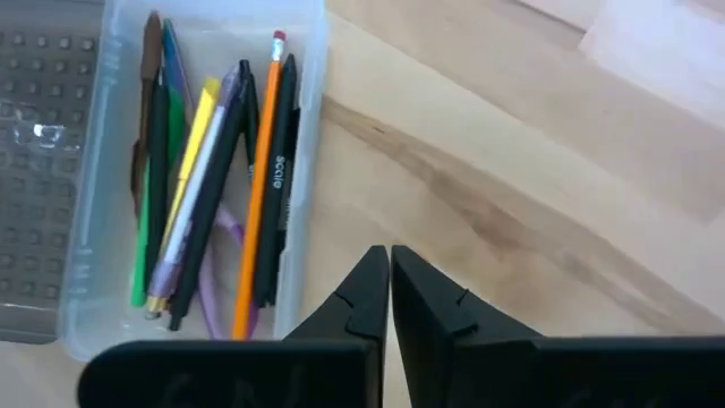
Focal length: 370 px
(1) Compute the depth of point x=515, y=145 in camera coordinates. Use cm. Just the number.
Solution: 20.0
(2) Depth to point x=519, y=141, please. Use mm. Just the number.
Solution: 200
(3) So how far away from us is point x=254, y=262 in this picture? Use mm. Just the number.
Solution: 202
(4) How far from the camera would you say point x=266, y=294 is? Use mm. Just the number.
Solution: 202
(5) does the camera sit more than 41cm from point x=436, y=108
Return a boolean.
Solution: false
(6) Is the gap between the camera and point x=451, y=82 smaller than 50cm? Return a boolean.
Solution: true
